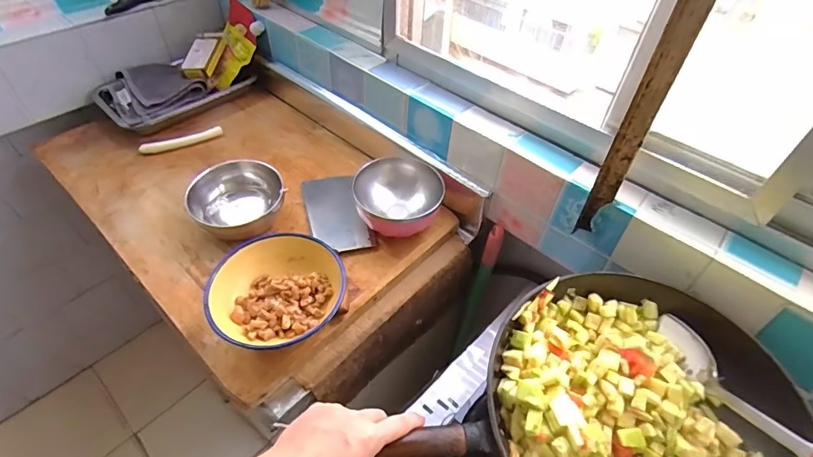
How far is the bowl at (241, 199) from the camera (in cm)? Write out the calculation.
Opposite edges: (184, 198), (284, 198)
Actual size ≈ 16.1 cm
Size in pixels = 284 − 184 = 100 px
Focal length ≈ 430 px
Distance from the camera = focal length × actual size / size in pixels = 430 × 16.1 / 100 = 69.2 cm
